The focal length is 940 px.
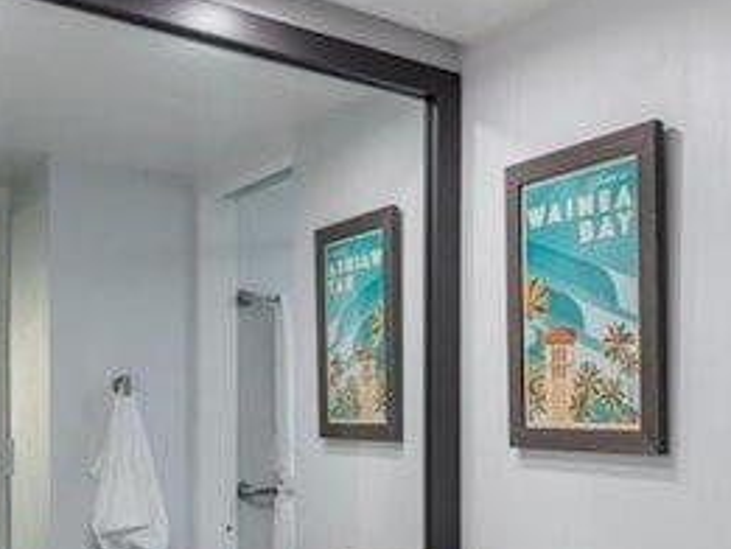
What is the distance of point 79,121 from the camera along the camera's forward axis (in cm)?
190

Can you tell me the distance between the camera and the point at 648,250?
1.59 meters

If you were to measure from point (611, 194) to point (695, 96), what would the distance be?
218 mm

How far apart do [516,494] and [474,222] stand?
59 centimetres

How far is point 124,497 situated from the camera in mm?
1828

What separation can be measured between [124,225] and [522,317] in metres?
0.79

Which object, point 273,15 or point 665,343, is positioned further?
point 273,15

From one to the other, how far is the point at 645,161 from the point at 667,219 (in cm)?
11

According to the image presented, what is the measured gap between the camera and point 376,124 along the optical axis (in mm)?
2126

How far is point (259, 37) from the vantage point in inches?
75.4

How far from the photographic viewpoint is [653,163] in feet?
5.24

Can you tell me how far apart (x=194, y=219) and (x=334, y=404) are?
1.59 feet

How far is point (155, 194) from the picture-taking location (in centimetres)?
199

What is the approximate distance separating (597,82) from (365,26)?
512 millimetres

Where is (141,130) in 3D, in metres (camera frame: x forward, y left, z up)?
(1.96, 0.42, 0.26)

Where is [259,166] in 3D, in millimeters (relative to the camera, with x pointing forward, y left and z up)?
(2087, 211, 215)

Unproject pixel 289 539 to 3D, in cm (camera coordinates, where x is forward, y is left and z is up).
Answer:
(195, 15, -55)

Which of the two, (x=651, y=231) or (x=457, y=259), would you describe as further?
(x=457, y=259)

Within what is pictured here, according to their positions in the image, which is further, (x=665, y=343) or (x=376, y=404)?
(x=376, y=404)

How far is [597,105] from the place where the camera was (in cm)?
176

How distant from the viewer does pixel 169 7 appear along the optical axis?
1824 millimetres
